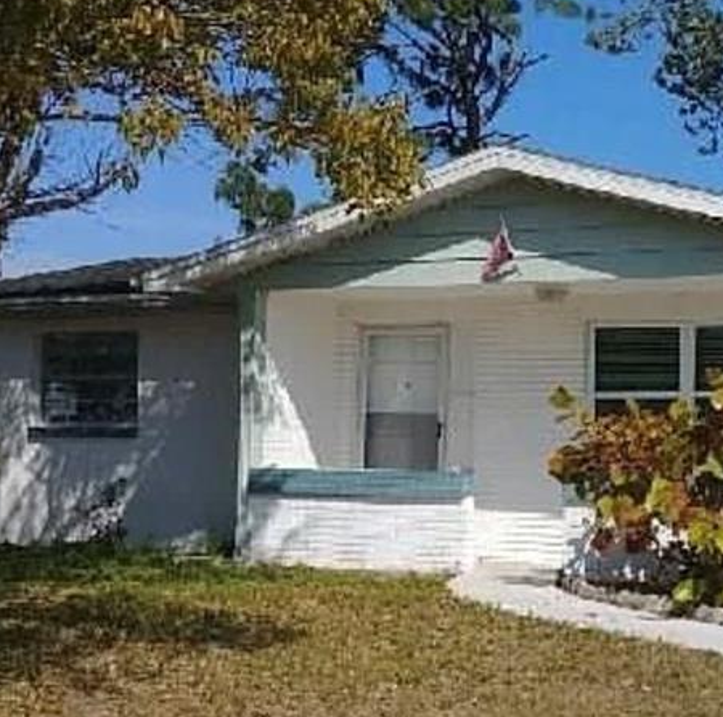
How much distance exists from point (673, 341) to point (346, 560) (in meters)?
3.34

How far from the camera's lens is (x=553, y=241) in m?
13.5

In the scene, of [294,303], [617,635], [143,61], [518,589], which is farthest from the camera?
[294,303]

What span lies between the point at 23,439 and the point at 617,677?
32.3 ft

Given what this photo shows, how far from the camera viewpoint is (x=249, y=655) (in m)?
9.18

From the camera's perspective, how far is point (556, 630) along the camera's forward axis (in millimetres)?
10335

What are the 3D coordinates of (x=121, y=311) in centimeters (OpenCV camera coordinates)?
(-237, -47, 1674)

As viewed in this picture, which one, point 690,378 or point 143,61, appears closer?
point 143,61

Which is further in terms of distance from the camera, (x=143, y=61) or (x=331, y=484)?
(x=331, y=484)

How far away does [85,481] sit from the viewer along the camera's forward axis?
16970mm

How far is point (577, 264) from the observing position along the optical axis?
13.4 meters

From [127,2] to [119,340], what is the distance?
32.6 ft

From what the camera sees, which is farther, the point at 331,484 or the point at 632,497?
the point at 331,484

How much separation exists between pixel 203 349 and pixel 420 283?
10.6 ft

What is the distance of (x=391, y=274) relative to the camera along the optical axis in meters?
14.1

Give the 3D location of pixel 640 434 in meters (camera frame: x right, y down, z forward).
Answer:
(2.00, 0.55, 12.05)

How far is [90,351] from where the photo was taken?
17.2 meters

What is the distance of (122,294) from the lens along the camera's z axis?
16.4 meters

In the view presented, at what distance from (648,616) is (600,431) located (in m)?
1.58

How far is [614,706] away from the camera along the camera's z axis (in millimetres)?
8135

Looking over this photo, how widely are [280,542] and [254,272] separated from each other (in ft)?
7.72

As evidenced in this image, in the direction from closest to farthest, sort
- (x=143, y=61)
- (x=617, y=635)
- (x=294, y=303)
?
(x=143, y=61)
(x=617, y=635)
(x=294, y=303)

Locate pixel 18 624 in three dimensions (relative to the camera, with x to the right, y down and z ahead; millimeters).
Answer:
(-2094, 1623, 10269)
